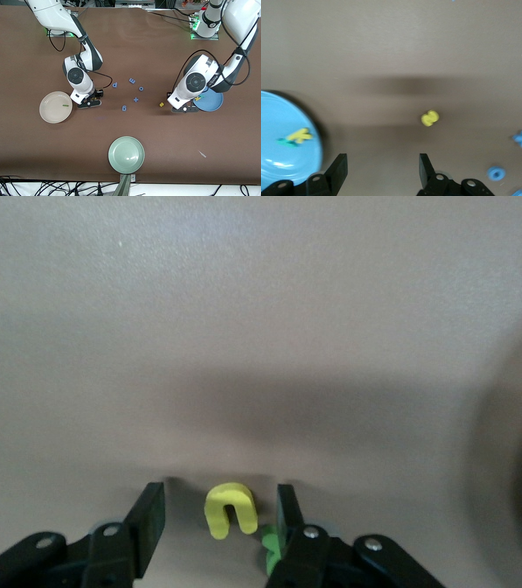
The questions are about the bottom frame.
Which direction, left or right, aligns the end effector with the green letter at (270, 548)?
right
